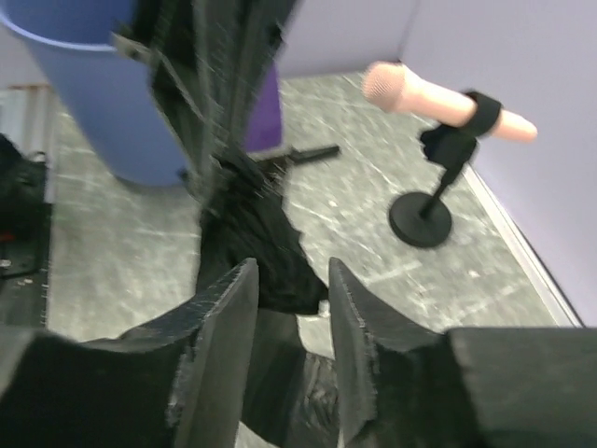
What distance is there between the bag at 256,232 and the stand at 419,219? They're about 19.2 inches apart.
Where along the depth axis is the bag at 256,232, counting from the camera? Maybe 6.7 inches.
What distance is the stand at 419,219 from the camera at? 24.0 inches or so.
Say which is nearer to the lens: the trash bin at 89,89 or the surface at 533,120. the trash bin at 89,89
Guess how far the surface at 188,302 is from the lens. 3.8 inches or so.
